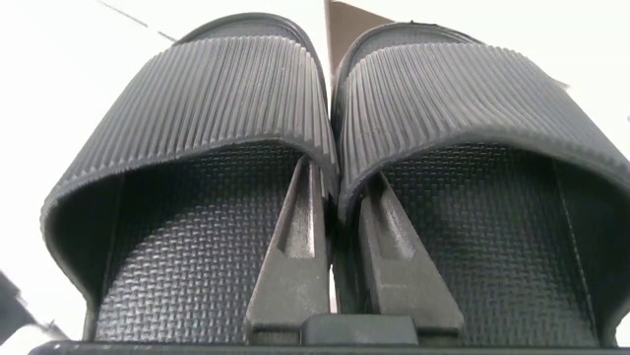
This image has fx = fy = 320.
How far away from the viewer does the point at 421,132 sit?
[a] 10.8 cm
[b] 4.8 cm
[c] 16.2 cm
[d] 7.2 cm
[d]
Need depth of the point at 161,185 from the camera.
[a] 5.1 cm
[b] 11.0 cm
[b]
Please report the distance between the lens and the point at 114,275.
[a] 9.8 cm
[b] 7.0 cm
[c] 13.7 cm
[a]
